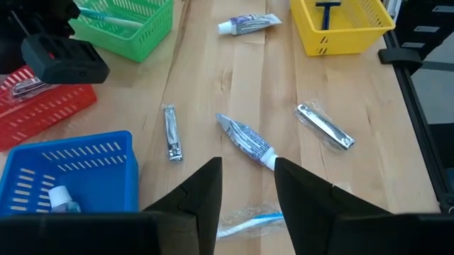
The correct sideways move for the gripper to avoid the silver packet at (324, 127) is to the left.
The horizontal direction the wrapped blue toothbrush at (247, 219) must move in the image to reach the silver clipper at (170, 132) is left.
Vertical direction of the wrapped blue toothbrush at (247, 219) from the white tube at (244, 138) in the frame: down
